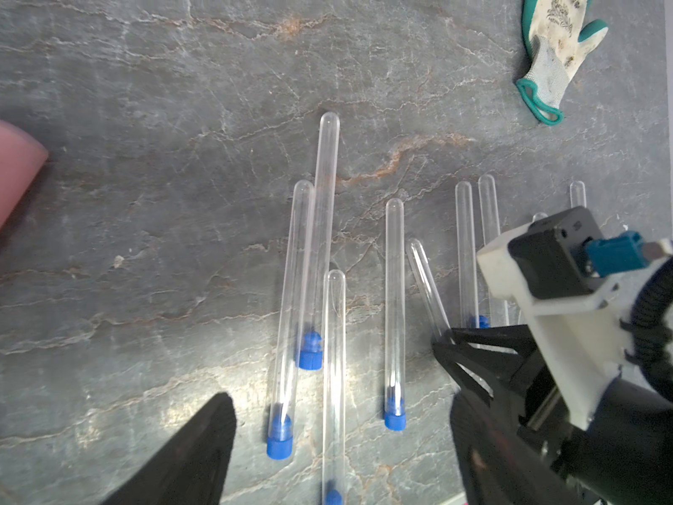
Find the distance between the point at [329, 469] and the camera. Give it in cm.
19.6 cm
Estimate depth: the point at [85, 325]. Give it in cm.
14.0 cm
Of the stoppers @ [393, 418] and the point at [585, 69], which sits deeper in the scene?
The point at [585, 69]
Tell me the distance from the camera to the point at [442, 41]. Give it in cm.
24.9 cm
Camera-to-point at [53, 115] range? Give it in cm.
13.5 cm
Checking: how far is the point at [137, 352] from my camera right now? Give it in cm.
14.9 cm
